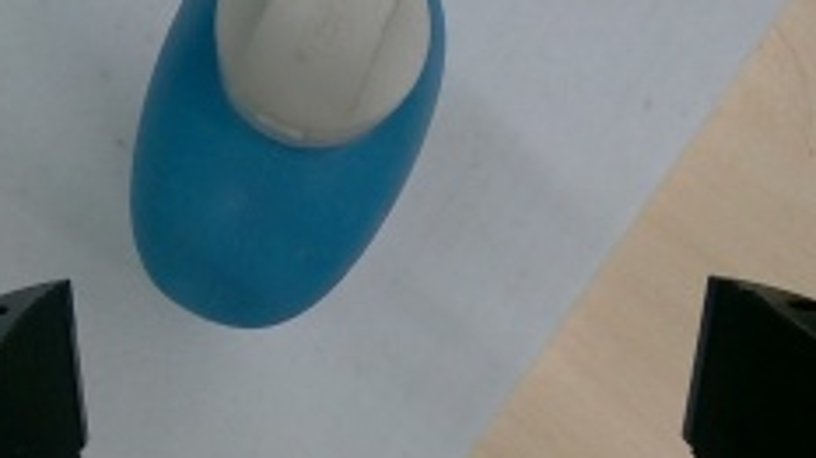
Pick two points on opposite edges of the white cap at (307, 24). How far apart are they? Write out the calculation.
True size ≈ 3.1 cm
Edge pixels: (220, 41), (426, 2)
Apparent size = √((426 - 220)² + (41 - 2)²) = 210 px
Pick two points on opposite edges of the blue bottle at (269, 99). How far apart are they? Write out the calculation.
True size ≈ 5.0 cm
Edge pixels: (158, 58), (414, 154)
Apparent size = √((414 - 158)² + (154 - 58)²) = 273 px
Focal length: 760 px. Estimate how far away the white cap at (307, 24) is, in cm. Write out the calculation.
Depth = focal length · true size / apparent size = 760 · 3.1 / 210 = 11.2 cm
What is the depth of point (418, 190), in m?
0.313
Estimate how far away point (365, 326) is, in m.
0.309
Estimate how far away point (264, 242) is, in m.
0.137
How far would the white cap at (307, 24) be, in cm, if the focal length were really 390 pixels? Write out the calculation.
Depth = focal length · true size / apparent size = 390 · 3.1 / 210 = 5.8 cm
